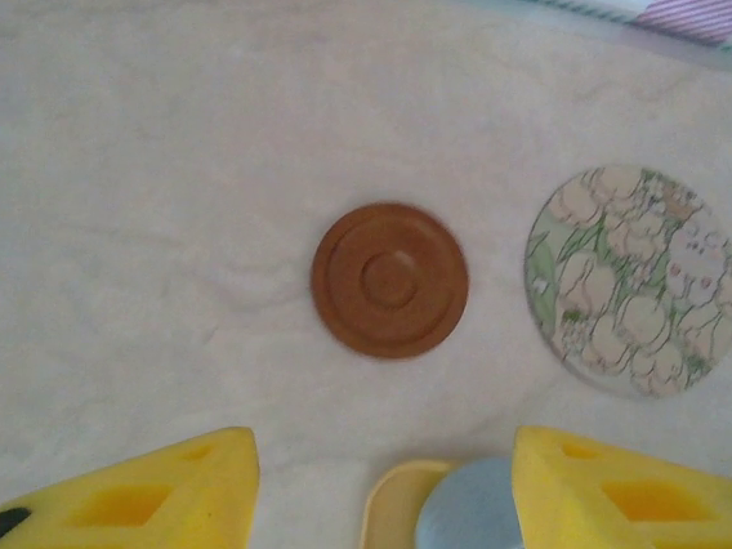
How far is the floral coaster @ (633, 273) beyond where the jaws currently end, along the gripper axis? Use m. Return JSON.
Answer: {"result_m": 0.28}
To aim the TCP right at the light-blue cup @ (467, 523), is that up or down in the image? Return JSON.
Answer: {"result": "down"}
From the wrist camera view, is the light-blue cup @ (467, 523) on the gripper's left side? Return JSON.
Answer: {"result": false}
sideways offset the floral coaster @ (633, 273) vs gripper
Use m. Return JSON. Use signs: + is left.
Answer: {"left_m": -0.19}
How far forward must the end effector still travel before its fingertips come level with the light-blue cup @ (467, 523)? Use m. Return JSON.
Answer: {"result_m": 0.12}
